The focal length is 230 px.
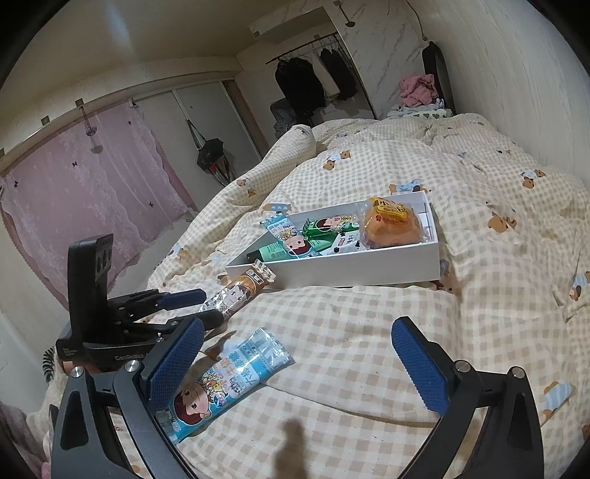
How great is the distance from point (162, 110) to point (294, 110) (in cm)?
139.8

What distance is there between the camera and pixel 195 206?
5.990ft

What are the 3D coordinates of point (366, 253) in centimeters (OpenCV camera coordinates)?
(6.2, 0.1, 20.0)

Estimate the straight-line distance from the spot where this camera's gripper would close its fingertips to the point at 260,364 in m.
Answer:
0.07

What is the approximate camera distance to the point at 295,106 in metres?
2.11

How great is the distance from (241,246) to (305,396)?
34.2 centimetres

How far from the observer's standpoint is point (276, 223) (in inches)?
13.96

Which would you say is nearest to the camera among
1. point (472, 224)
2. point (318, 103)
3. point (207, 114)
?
point (472, 224)

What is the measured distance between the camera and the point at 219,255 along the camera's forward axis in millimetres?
502

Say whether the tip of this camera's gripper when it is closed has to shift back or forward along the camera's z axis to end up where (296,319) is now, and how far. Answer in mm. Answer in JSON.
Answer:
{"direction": "forward", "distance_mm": 59}

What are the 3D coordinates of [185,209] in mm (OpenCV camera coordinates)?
(-945, -366, 1732)

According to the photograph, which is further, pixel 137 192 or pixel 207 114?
pixel 207 114

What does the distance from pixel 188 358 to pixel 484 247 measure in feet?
0.86

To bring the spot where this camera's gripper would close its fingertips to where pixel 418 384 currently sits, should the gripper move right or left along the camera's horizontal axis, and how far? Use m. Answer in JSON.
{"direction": "right", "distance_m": 0.049}

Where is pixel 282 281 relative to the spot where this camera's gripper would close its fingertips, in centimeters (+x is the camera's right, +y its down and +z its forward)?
(-1.8, -0.2, 13.6)

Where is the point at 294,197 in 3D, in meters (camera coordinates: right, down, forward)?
(-0.007, -0.132, 0.532)

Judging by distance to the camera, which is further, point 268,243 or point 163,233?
point 163,233

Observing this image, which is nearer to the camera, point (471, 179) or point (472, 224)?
point (472, 224)

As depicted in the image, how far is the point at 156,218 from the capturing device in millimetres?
1497

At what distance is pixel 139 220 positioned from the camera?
1375 mm

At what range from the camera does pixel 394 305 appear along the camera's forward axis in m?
0.17

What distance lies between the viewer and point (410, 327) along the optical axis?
94 millimetres

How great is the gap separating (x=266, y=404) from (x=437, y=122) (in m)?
1.25

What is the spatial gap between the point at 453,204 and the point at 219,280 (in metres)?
0.36

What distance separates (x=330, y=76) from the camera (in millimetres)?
1673

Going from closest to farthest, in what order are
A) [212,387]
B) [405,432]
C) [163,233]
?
[405,432] → [212,387] → [163,233]

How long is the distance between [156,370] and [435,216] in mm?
337
